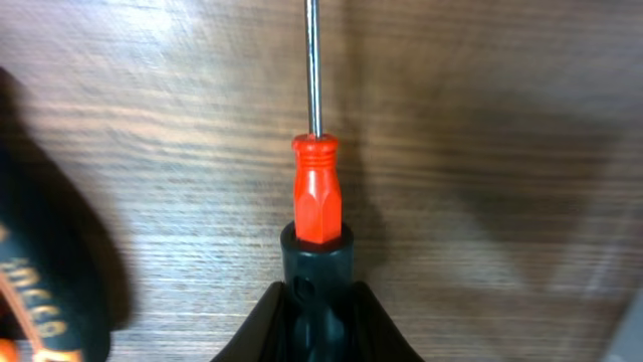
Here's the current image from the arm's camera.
How much is the distance from the spot at column 156, row 49 to the spot at column 246, row 77 in centimeters?
2.4

Give me the depth of the spot at column 246, row 77. (in centimeters)
8.7

How far from the camera would you say the spot at column 132, row 148 is in centimeters?
9.4

Say the depth of the spot at column 104, row 95. (in centimeters)
8.8

So is the spot at column 376, row 275 further from the camera than 5 centimetres, would you say? Answer yes or no.
Yes

Is it the case that the spot at column 510, row 334 is closer to the camera than the spot at column 156, row 49? Answer yes or no.
No

